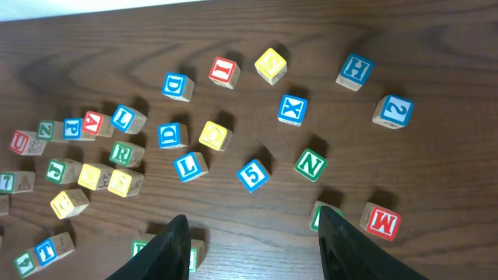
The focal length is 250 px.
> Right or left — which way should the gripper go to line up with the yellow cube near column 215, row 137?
Left.
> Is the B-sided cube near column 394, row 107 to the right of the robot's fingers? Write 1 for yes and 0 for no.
1
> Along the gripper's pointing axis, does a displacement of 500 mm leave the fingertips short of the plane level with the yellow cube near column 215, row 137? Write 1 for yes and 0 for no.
0
